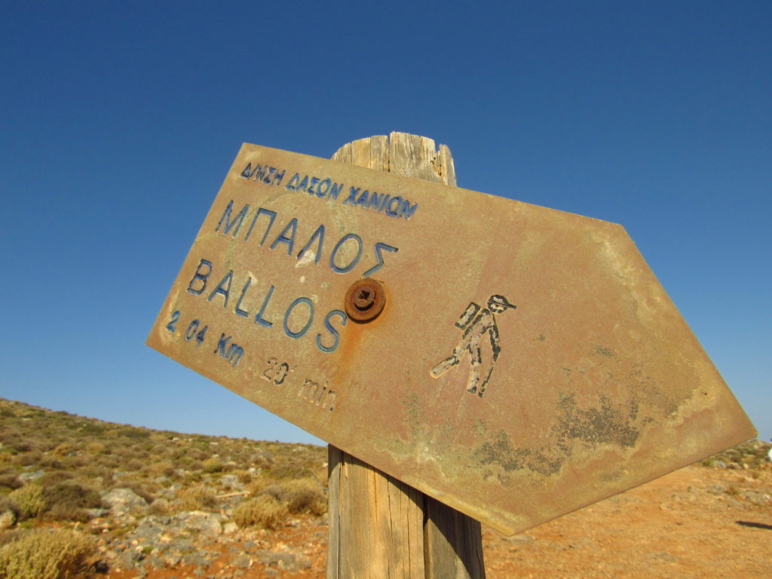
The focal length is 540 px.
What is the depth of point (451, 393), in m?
0.357
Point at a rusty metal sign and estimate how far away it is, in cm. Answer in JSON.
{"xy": [444, 334], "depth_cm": 36.7}
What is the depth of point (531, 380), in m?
0.349
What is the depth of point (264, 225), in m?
0.435
